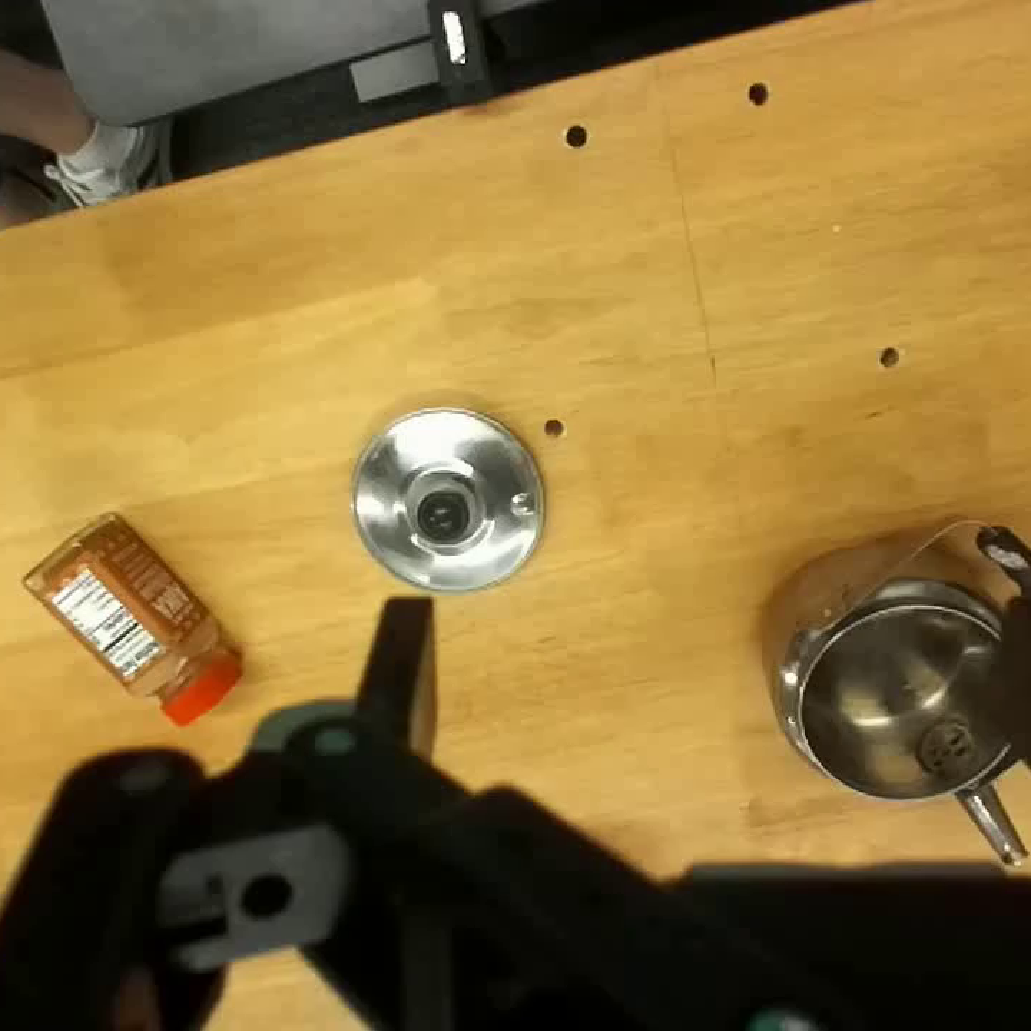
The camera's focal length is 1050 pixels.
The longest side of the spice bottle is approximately 4.3 in.
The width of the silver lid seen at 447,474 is 3.7 in.
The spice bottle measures 2.1 in across.
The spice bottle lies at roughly 20.2 in from the camera.
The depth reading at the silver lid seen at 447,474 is 19.9 in.
